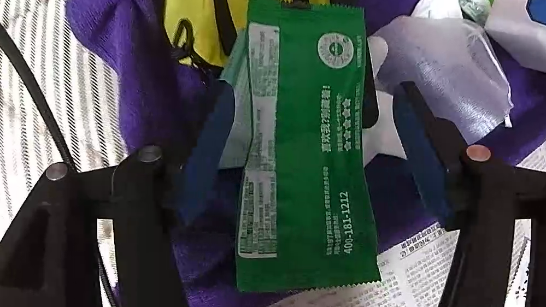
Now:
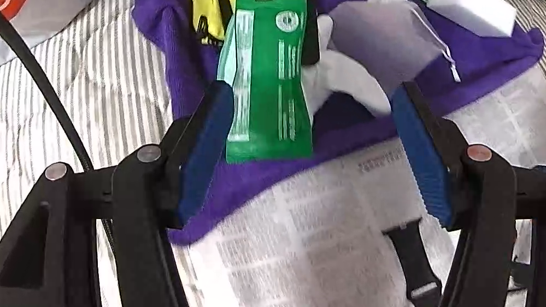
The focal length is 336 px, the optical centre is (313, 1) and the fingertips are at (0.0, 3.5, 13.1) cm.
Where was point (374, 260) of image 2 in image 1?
out of view
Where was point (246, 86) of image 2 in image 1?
[267, 164]
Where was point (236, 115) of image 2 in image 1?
[252, 215]
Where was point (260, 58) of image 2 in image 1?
[291, 113]
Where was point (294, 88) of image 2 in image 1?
[349, 169]
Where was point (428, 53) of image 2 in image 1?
[491, 95]
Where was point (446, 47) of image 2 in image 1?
[508, 87]
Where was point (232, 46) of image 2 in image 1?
[242, 91]
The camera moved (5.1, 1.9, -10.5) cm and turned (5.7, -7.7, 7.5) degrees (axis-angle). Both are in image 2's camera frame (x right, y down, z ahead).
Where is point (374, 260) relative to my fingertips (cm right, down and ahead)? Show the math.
Match in image 1: out of view, so can't triangulate
Depth ≈ 17.6 cm
Right of the camera ≈ 4.2 cm
Down from the camera ≈ 17.7 cm
Offset = (right, down, depth) − fingertips = (4.2, 17.7, 17.6) − (0.0, 3.5, 13.1) = (4.2, 14.2, 4.5) cm
Between the fingers? no
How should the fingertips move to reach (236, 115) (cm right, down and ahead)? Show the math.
Match in image 1: (252, 215)
Lens distortion: too large to triangulate
Depth ≈ 19.7 cm
Right of the camera ≈ -4.8 cm
Down from the camera ≈ 7.1 cm
Offset = (right, down, depth) − fingertips = (-4.8, 7.1, 19.7) − (0.0, 3.5, 13.1) = (-4.8, 3.6, 6.6) cm
Between the fingers? no
